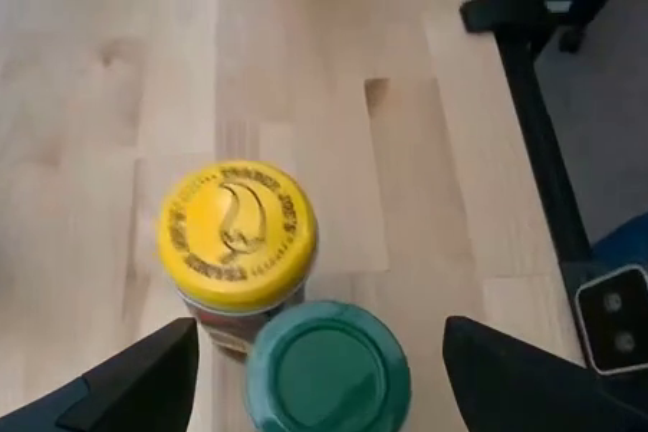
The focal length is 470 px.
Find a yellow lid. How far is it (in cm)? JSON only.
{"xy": [236, 223], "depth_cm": 13.7}
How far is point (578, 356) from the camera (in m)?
0.229
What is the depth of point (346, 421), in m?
0.118
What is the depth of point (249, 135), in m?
0.281
